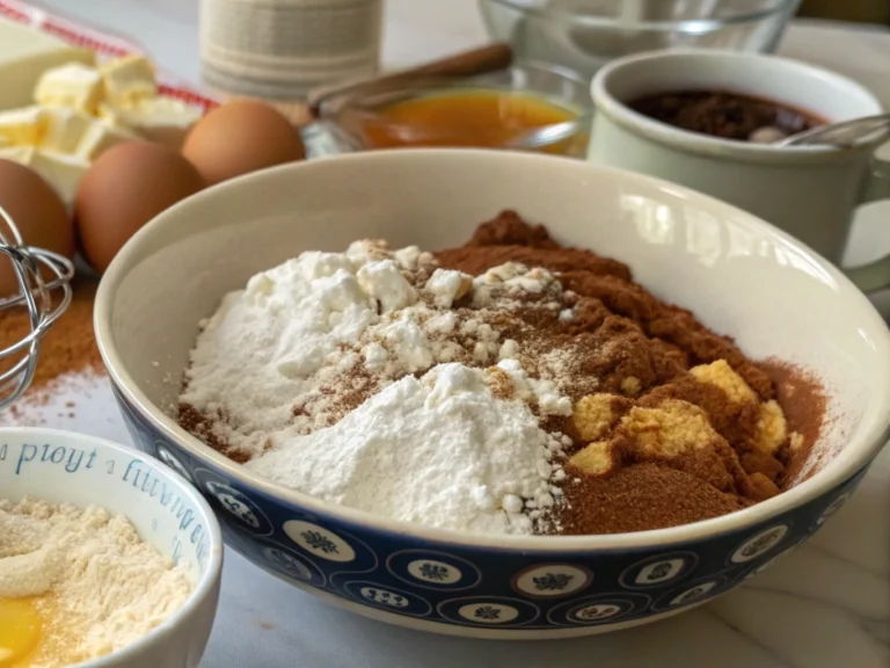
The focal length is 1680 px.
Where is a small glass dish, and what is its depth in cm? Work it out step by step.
Location: (468, 111)
Edge pixels: (322, 120), (590, 107)
Apparent size = √((590 - 322)² + (120 - 107)²) = 268 px
Real size ≈ 11.1 cm
Distance = focal length × real size / apparent size = 1680 × 11.1 / 268 = 69.6 cm
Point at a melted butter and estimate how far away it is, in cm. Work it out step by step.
Location: (464, 122)
Edge pixels: (362, 124), (576, 114)
Apparent size = √((576 - 362)² + (124 - 114)²) = 214 px
Real size ≈ 8.8 cm
Distance = focal length × real size / apparent size = 1680 × 8.8 / 214 = 69.1 cm
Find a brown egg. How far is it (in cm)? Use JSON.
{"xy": [22, 211], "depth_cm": 60.1}
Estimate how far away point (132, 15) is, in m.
0.879
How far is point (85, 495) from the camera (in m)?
0.479
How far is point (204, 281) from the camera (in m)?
0.551
